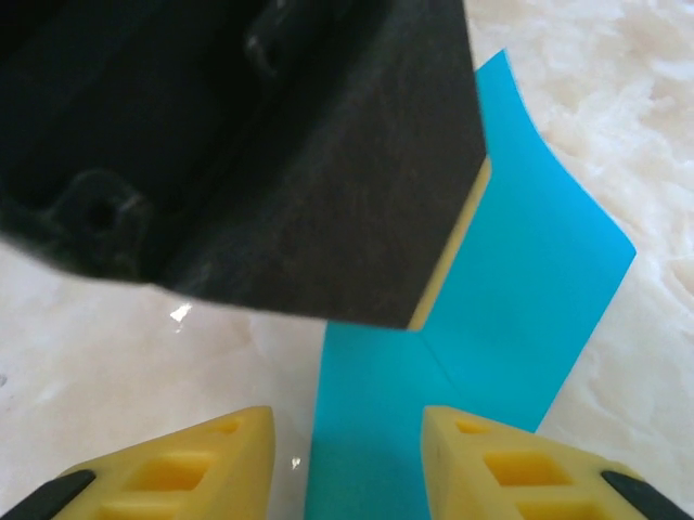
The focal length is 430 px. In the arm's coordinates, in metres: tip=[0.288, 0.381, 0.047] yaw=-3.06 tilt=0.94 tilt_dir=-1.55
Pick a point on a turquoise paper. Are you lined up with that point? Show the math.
Turquoise paper: pixel (543, 260)
Where the gripper would land if lowered straight down: (338, 443)
Error right in the image ≈ 0.076 m
Error up in the image ≈ 0.063 m
Image right, in the arm's axes = (cos(yaw), sin(yaw)) = (cos(-3.06), sin(-3.06)) = (-0.997, -0.082)
Image up, in the arm's axes = (-sin(yaw), cos(yaw)) = (0.082, -0.997)
Move = error right × image right + error up × image up = 0.076 × (-0.997, -0.082) + 0.063 × (0.082, -0.997) = (-0.071, -0.069) m
Goal = tip + move = (0.288, 0.381) + (-0.071, -0.069) = (0.217, 0.312) m
Distance to move = √((-0.071)² + (-0.069)²) = 0.099 m
Lined up (within 0.02 m)? 0.099 ≥ 0.02, so no
